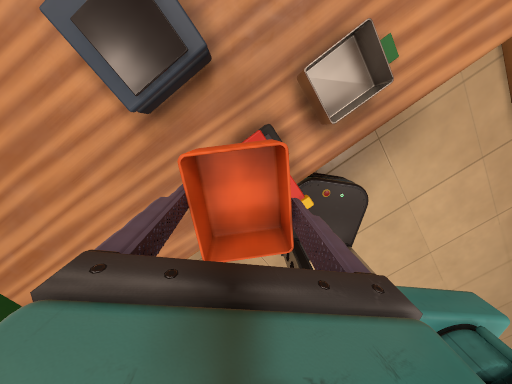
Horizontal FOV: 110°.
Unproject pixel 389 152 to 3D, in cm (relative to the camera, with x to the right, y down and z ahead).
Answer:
(94.6, -28.0, 128.1)

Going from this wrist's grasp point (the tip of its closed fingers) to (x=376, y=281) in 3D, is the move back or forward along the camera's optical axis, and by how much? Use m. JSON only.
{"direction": "back", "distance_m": 0.128}

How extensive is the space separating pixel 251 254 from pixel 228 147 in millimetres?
117

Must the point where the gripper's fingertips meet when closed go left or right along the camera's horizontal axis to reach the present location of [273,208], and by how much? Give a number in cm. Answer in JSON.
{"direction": "right", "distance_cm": 3.9}

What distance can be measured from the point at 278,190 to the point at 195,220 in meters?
0.10

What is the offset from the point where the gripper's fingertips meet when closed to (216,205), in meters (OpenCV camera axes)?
(-0.034, 0.007, 0.023)

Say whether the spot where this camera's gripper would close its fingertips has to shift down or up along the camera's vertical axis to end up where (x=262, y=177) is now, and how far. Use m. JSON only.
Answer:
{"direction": "up", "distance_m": 0.028}

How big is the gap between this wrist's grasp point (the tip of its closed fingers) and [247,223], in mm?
48

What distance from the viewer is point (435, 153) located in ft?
4.29

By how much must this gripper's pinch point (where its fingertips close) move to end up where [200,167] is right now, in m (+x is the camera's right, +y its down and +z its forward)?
(-0.049, -0.039, 0.006)

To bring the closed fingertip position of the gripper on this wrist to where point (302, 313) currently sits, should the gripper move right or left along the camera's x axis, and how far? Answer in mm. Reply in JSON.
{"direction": "right", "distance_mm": 31}

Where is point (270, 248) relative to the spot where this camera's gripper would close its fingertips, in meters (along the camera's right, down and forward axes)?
(0.033, 0.055, -0.001)

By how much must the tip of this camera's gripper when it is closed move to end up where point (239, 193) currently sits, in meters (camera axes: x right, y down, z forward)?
(-0.005, -0.008, 0.020)

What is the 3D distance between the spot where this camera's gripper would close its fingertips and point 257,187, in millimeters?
31

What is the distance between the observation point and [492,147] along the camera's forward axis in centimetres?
132.1

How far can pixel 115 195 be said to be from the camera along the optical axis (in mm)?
440

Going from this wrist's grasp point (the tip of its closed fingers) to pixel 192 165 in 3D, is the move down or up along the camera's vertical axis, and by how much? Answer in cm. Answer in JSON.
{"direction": "up", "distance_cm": 3.8}

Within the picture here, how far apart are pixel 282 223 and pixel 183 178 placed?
134 millimetres

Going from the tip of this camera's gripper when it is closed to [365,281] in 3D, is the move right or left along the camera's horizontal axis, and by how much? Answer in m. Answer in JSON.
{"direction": "right", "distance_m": 0.063}

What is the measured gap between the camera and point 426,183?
54.33 inches
